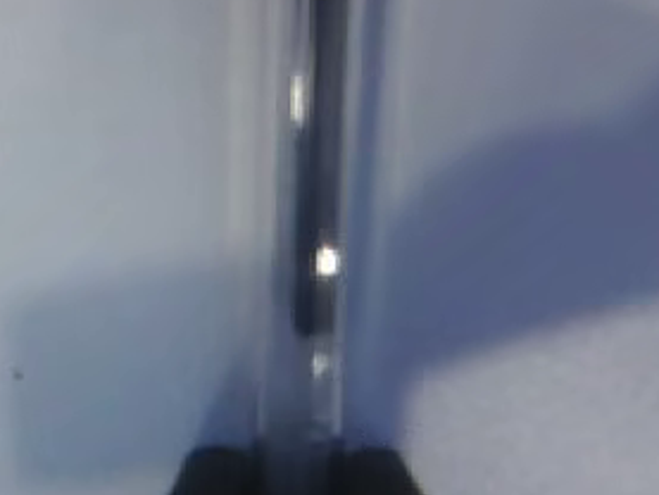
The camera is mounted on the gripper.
depth reading for the point at (x=350, y=74) - 10.1 cm
viewer distance to the point at (x=557, y=91) - 10.2 cm
range to the point at (x=196, y=267) - 10.6 cm
